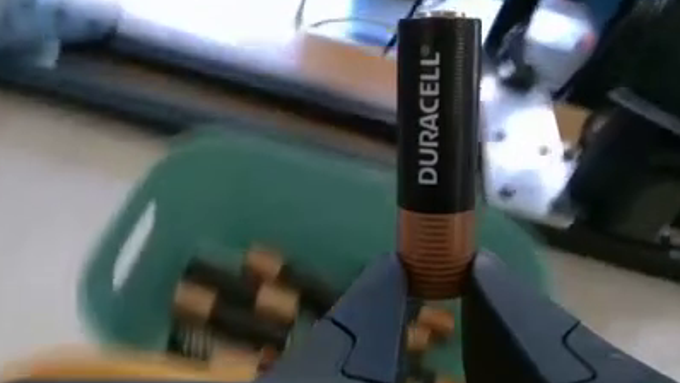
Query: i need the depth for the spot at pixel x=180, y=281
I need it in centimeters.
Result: 22.8
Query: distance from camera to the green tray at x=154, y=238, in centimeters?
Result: 21.0
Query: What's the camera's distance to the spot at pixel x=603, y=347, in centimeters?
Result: 6.7
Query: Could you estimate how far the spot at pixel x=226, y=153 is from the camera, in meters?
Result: 0.227
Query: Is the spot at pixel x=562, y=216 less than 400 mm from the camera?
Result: Yes.
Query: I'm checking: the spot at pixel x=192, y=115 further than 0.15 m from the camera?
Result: Yes.
